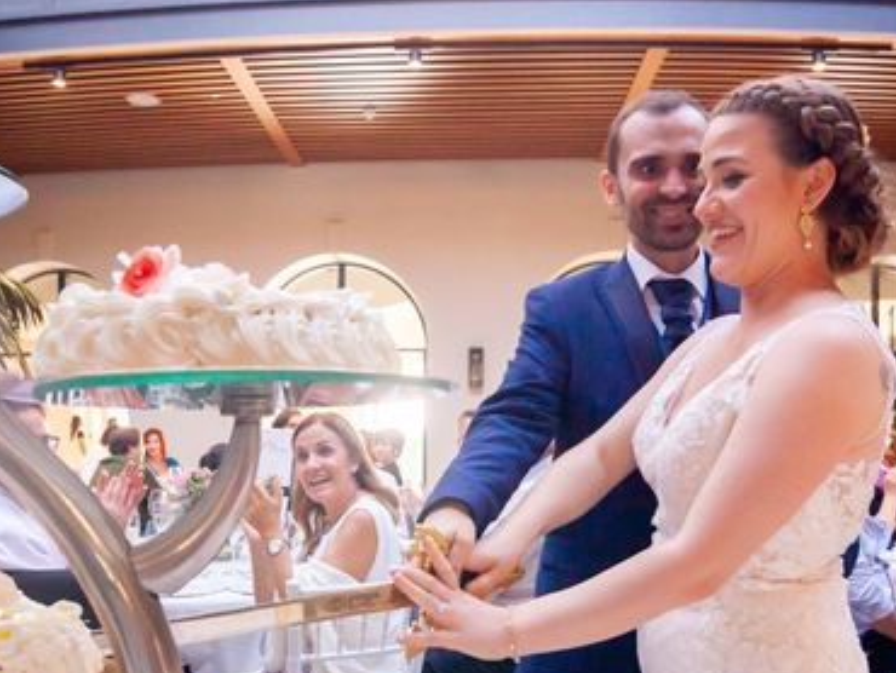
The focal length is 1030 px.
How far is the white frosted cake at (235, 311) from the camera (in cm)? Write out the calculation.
Edges: (35, 341), (392, 334)
Actual span ~ 27.3 cm
Span in the image = sqrt((392 - 35)**2 + (341 - 334)**2) = 357 px
Depth = focal length * actual span / span in the image = 1030 * 27.3 / 357 = 78.8 cm
